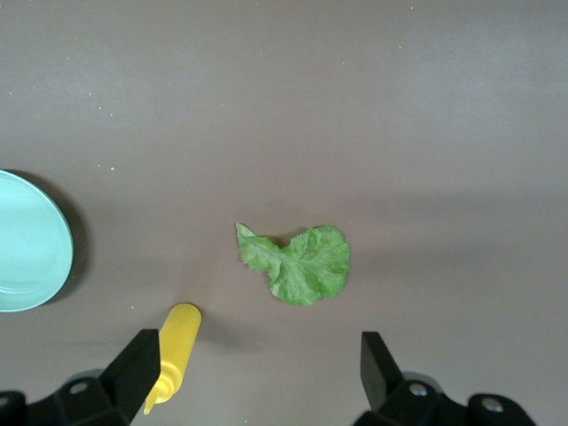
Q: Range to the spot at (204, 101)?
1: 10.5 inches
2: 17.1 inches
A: 2
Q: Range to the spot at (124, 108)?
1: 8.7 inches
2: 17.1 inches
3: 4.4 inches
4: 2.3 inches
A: 2
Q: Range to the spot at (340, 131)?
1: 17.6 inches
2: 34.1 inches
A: 1
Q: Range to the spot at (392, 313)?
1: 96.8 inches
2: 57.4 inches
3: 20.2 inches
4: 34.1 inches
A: 3
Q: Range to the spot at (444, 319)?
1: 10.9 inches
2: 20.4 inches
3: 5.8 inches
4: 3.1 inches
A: 2
